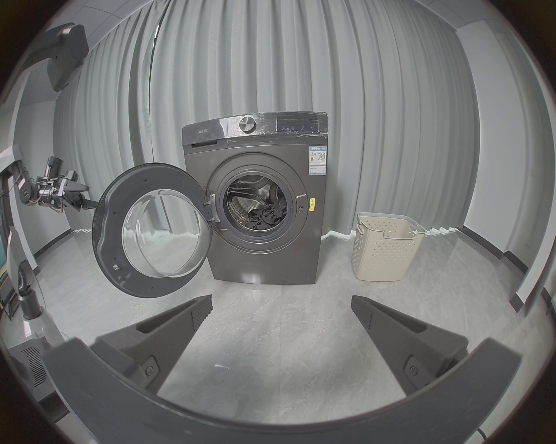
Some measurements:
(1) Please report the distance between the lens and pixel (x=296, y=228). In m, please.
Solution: 0.660 metres
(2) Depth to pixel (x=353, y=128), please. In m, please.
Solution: 0.942 metres
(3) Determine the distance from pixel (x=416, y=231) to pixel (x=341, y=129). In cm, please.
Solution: 87.9 centimetres
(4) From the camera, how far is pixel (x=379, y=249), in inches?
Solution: 27.2 inches
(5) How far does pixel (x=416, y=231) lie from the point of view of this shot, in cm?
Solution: 68.2 centimetres
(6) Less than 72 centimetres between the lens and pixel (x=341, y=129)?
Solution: No
